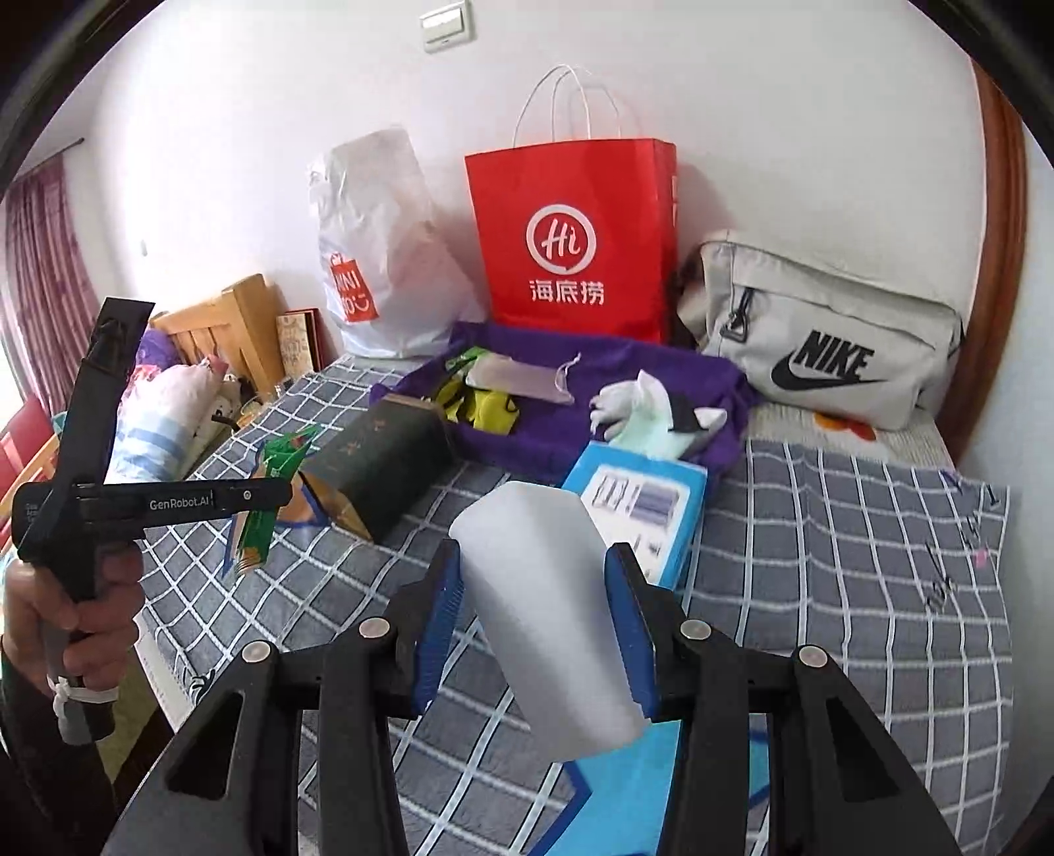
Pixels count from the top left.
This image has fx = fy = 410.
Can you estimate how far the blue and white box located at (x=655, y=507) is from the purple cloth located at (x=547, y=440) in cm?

15.9 cm

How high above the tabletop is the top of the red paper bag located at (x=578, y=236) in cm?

25.9 cm

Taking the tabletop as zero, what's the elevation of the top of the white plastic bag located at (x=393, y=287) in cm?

30.6 cm

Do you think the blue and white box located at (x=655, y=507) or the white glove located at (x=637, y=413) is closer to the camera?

the blue and white box

